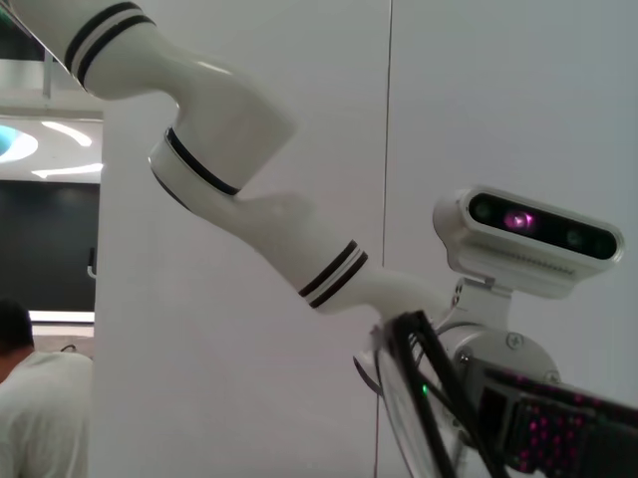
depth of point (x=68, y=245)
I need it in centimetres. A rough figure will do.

Roughly 432 centimetres.

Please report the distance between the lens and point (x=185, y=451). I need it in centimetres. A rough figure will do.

Roughly 80 centimetres.

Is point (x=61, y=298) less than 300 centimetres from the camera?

No.

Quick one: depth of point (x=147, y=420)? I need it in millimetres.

Roughly 801 millimetres.

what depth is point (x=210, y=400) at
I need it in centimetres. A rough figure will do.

Roughly 80 centimetres.

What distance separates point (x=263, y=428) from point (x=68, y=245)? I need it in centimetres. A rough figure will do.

Roughly 394 centimetres.

